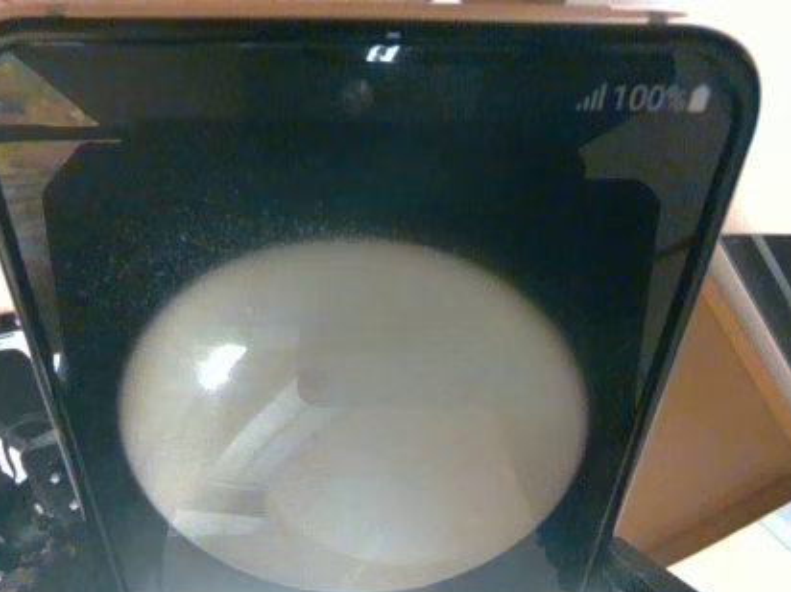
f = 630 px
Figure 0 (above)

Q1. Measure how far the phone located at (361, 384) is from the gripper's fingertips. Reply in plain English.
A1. My estimate: 3.8 centimeters.

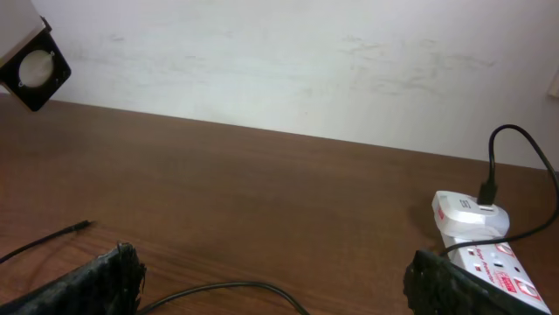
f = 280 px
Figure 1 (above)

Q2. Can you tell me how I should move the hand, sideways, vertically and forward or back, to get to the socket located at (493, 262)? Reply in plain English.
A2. 23.0 centimeters right, 15.5 centimeters down and 15.5 centimeters forward from the fingertips.

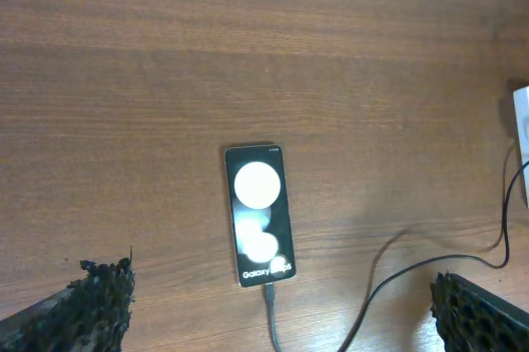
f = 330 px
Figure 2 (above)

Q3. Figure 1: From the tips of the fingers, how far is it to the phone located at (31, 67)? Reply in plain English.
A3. Close to 36.0 centimeters.

